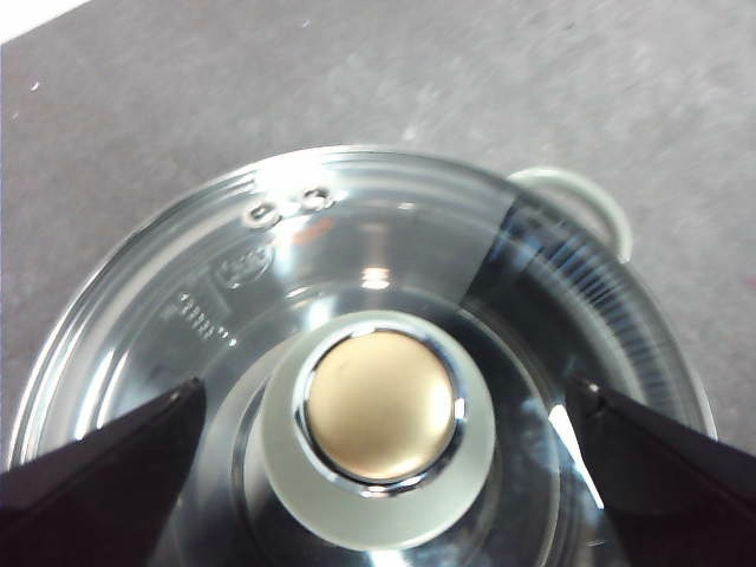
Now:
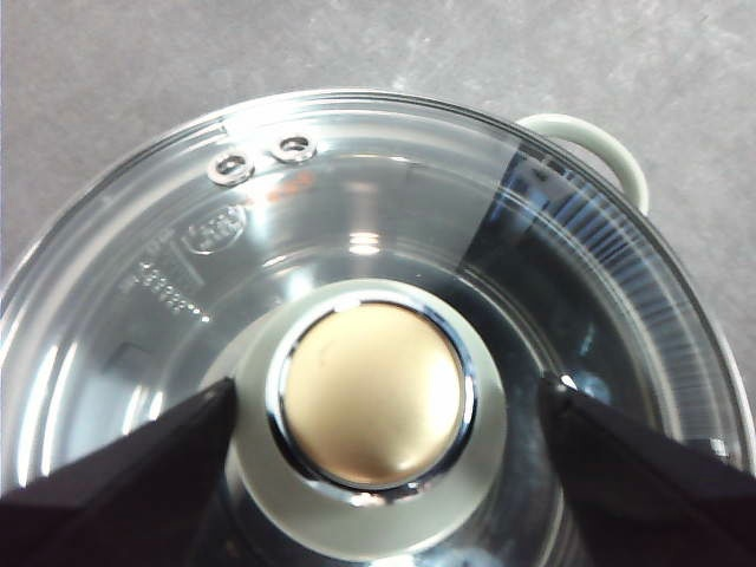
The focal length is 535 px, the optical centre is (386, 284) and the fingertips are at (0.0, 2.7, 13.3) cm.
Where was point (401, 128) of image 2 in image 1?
[409, 180]
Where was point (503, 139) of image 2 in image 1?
[502, 191]
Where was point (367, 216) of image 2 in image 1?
[379, 255]
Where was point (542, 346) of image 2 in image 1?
[538, 374]
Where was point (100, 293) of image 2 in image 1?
[146, 318]
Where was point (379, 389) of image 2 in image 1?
[386, 400]
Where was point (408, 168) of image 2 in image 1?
[416, 214]
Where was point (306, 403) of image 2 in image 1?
[326, 410]
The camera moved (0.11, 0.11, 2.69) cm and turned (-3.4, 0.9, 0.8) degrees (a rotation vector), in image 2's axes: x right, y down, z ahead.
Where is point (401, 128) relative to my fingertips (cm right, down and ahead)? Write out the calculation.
Same point in image 1: (409, 180)
Lens distortion: small, but there's too little parallax to triangulate reliably
Depth by eye ≈ 20.8 cm
Right of the camera = (x − centre x) × depth ÷ focal length = (401 − 386) × 20.8 ÷ 535 = 0.6 cm
Down from the camera = (y − centre y) × depth ÷ focal length = (128 − 284) × 20.8 ÷ 535 = -6.1 cm
From the fingertips = (right, down, depth) − fingertips = (0.6, -6.1, 20.8) − (0.0, 2.7, 13.3) = (0.6, -8.8, 7.5) cm
Between the fingers? no
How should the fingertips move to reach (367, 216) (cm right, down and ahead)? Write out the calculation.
Same point in image 1: (379, 255)
Lens distortion: small
With the camera's turn undone = (379, 255) rotated by (3.4, -0.9, -0.8) degrees = (370, 223)
Disparity in y = 223 − 216 = 7 px, too small to triangulate
Depth by eye ≈ 22.6 cm
Right of the camera = (x − centre x) × depth ÷ focal length = (367 − 386) × 22.6 ÷ 535 = -0.8 cm
Down from the camera = (y − centre y) × depth ÷ focal length = (216 − 284) × 22.6 ÷ 535 = -2.9 cm
From the fingertips = (right, down, depth) − fingertips = (-0.8, -2.9, 22.6) − (0.0, 2.7, 13.3) = (-0.8, -5.6, 9.3) cm
Between the fingers? no
